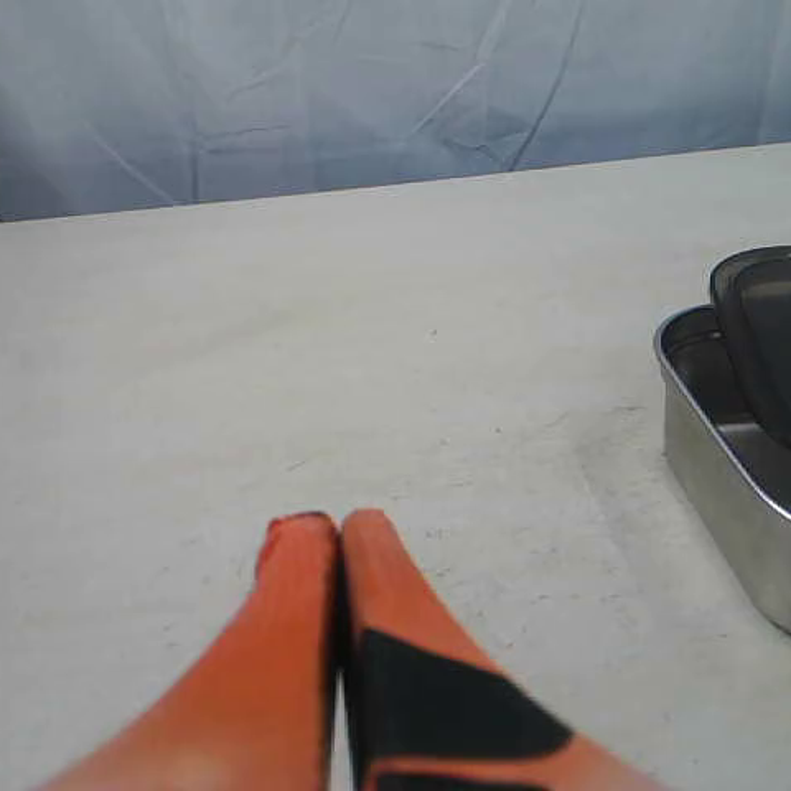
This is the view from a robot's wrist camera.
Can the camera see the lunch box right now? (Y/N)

Y.

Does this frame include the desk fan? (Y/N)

N.

